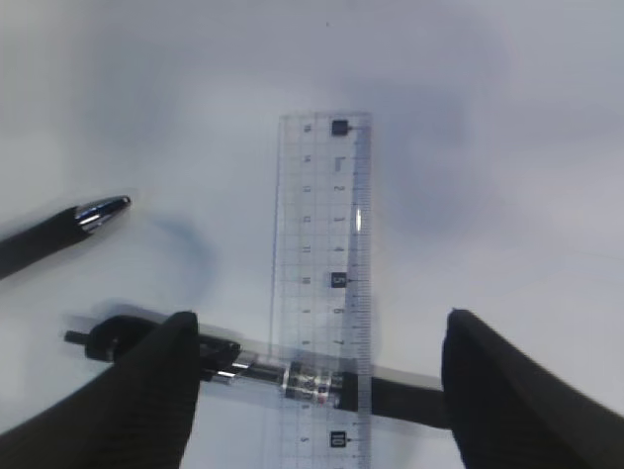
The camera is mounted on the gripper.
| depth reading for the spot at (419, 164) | 6.2 inches |
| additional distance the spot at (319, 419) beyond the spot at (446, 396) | 2.0 inches |
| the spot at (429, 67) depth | 6.0 inches |
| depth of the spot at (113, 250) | 6.5 inches |
